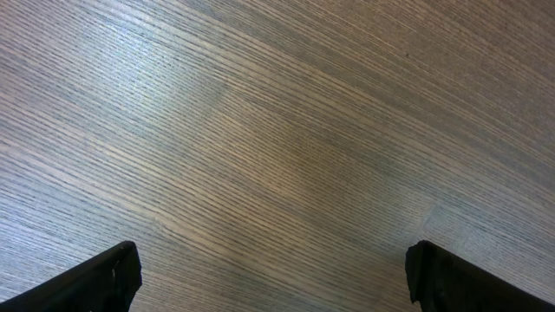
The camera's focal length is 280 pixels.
Input: What is the depth value of the spot at pixel x=519, y=90? Don't use digits.
Output: one hundred ninety-four millimetres
Input: If I'm looking through this camera, how far away is the spot at pixel x=408, y=53? Don't use digits.
Output: one hundred eighty-one millimetres
Input: Find the depth of the spot at pixel x=306, y=169. Don't use digits.
Output: one hundred eighty-two millimetres
Input: Checking: how far is the spot at pixel x=420, y=177 from the spot at pixel x=408, y=53? Don't use digits.
Output: eighty-three millimetres
Input: distance camera the spot at pixel x=55, y=23
Don't use digits.
Output: one hundred fifty-five millimetres
Input: What is the distance between the spot at pixel x=81, y=114 and the spot at pixel x=55, y=23, measured point to point? Don't use digits.
Output: fifty-one millimetres
Input: What's the distance from my viewpoint to the spot at pixel x=265, y=22? Don't use digits.
Output: one hundred sixty-eight millimetres
